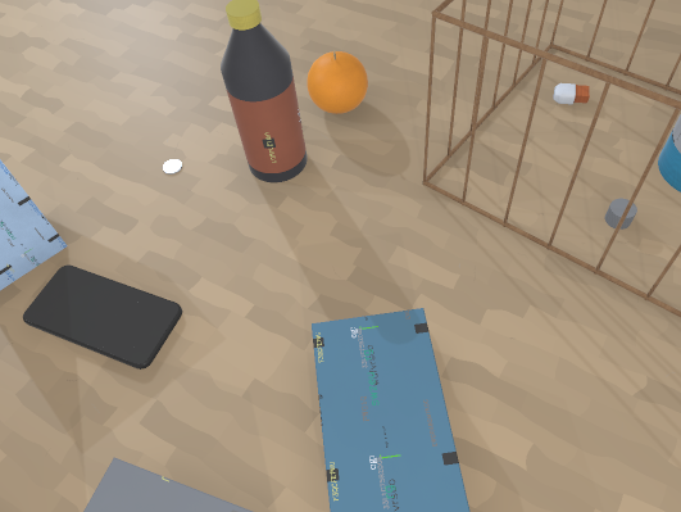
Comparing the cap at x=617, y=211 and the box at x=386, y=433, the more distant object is the cap.
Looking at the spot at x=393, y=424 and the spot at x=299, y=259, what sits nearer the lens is the spot at x=393, y=424.
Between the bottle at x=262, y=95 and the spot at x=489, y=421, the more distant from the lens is the bottle at x=262, y=95.
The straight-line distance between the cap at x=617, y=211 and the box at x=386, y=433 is 33 cm.
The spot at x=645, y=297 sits 54 cm from the camera.
